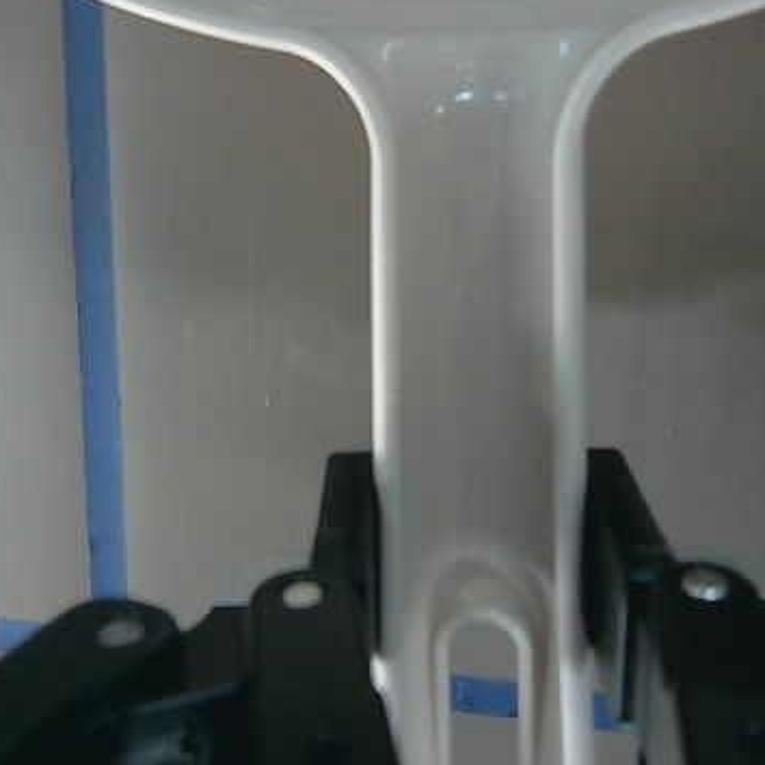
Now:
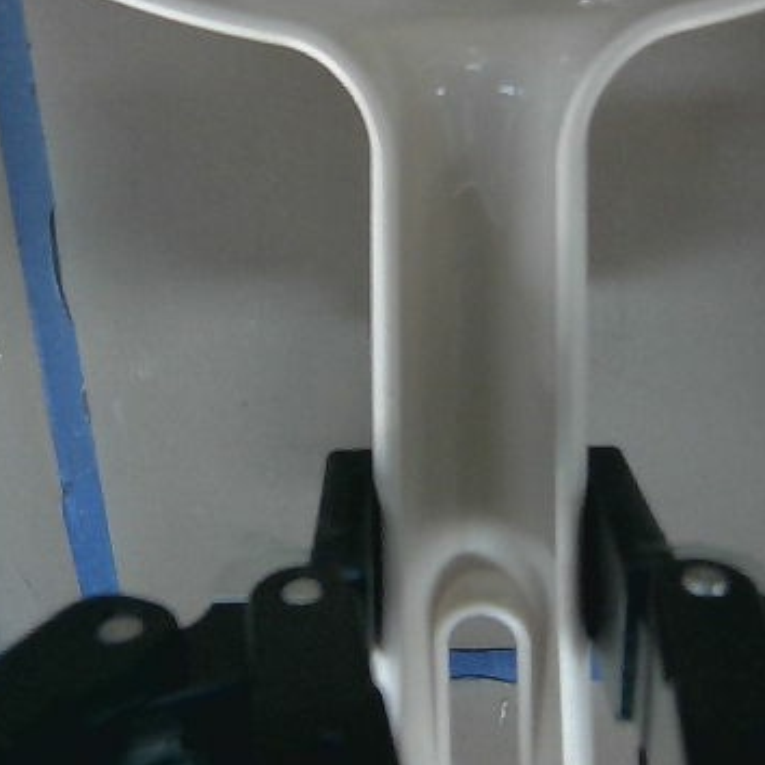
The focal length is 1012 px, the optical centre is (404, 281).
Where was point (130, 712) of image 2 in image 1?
on the gripper
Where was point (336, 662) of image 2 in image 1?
on the gripper
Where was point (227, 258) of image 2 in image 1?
out of view
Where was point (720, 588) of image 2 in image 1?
on the gripper
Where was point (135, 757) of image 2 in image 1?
on the gripper
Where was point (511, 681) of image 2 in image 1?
out of view
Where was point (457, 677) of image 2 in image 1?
out of view
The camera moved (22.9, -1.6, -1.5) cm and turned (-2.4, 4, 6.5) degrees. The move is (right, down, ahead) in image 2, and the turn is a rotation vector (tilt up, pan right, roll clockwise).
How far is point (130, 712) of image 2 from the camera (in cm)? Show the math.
In image 1: it moves with the camera, so can't triangulate
Depth by eye ≈ 9.7 cm
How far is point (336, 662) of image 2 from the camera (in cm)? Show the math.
In image 1: it moves with the camera, so can't triangulate
Depth by eye ≈ 9.5 cm
